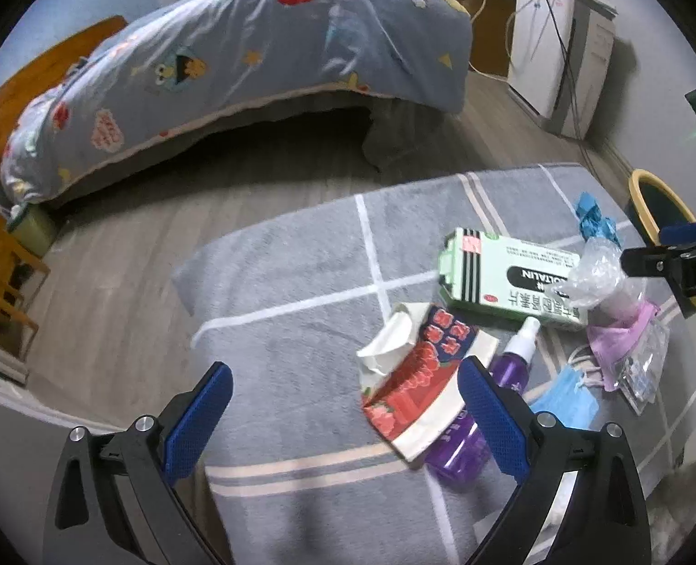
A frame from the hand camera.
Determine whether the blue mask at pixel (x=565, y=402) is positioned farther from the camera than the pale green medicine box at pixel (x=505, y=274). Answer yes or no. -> No.
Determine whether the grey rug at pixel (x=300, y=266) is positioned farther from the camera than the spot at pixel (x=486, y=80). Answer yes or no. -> No.
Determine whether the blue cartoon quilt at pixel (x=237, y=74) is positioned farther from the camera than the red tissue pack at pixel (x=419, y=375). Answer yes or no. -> Yes.
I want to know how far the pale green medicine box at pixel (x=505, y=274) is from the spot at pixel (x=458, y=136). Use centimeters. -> ~69.5 cm.
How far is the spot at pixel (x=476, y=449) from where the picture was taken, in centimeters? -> ~12.8 cm.
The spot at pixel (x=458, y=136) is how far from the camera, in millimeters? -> ~706 mm.
